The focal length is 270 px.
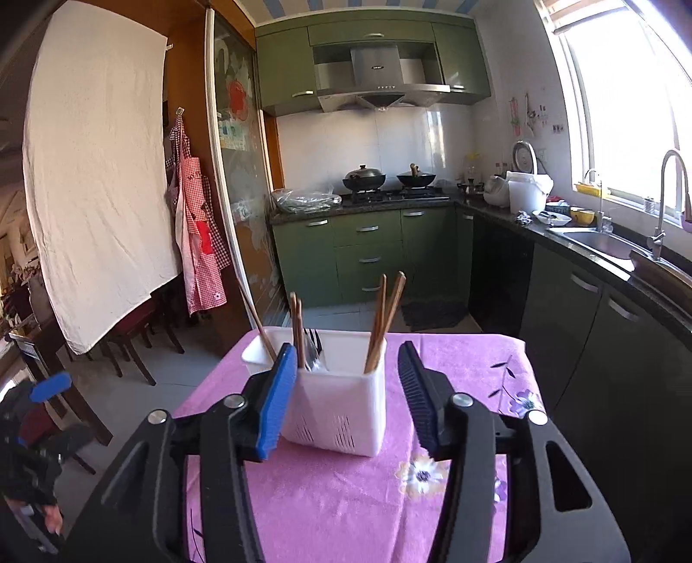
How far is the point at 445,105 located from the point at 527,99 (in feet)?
2.81

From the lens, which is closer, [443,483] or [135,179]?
[443,483]

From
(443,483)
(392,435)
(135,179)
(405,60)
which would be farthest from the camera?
(405,60)

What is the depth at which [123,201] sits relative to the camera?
30.51 inches

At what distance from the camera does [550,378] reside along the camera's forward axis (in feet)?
2.49

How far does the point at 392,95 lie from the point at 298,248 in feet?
4.38

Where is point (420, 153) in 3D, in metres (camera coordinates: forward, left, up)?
(2.011, -0.656, 1.133)

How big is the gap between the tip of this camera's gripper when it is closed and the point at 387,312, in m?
0.12

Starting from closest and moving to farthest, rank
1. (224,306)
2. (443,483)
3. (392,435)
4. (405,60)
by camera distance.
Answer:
(443,483) → (392,435) → (224,306) → (405,60)

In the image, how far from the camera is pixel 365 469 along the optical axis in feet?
0.88

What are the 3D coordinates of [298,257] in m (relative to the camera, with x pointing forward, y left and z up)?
(1.858, 0.319, 0.203)

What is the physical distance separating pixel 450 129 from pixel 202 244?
7.035ft

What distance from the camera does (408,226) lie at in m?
1.74

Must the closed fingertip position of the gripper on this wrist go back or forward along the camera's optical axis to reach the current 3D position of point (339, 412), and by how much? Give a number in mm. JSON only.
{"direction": "forward", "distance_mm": 119}

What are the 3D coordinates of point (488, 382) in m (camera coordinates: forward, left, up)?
(0.362, -0.231, -0.154)

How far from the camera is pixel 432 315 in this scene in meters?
1.82

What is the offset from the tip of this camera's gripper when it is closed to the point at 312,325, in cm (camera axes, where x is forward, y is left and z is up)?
(180.9, 23.1, -25.7)

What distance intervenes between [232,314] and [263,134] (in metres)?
1.30

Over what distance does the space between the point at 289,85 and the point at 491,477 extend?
2103 millimetres

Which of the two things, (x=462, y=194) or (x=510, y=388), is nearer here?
(x=510, y=388)

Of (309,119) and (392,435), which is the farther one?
(309,119)

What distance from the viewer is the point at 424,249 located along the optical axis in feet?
5.90

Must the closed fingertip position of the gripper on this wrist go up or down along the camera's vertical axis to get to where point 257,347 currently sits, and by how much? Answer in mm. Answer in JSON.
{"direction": "down", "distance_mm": 32}

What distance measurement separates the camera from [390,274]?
1891 millimetres

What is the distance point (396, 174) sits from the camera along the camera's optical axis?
207.5 cm

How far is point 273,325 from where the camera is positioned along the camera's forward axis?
67.66 inches

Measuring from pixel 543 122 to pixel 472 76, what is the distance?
69.5 centimetres
